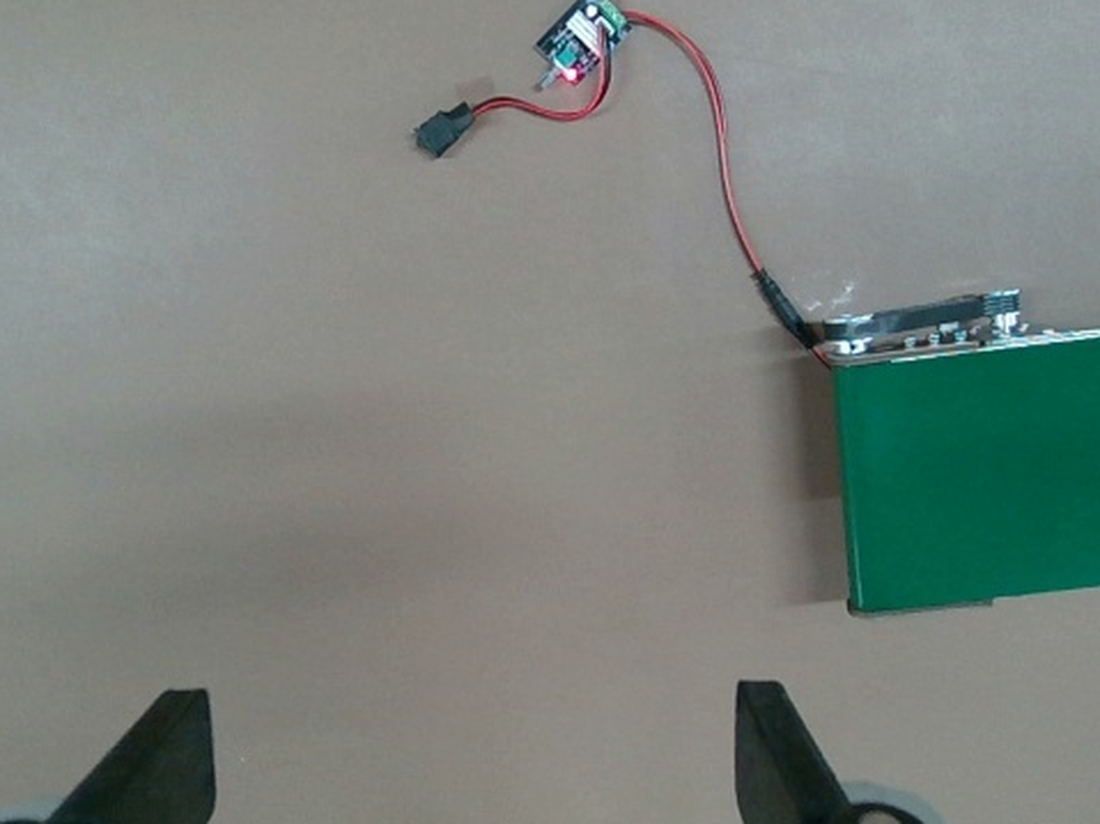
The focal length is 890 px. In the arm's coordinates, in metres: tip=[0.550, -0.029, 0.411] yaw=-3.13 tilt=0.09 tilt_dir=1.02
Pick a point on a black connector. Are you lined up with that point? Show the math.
Black connector: at (444, 129)
Spot straight below the gripper: (551, 358)
Error right in the image ~ -0.063 m
Error up in the image ~ 0.145 m
Image right, in the arm's axes = (cos(yaw), sin(yaw)) = (cos(-3.13), sin(-3.13)) = (-1.000, -0.012)
Image up, in the arm's axes = (-sin(yaw), cos(yaw)) = (0.012, -1.000)
Move = error right * image right + error up * image up = -0.063 * (-1.000, -0.012) + 0.145 * (0.012, -1.000) = (0.065, -0.144) m
Target = tip + move = (0.550, -0.029) + (0.065, -0.144) = (0.615, -0.173) m
Length of the move = sqrt(0.065**2 + (-0.144)**2) = 0.158 m
Lined up (within 0.02 m)? 0.158 >= 0.02, so no
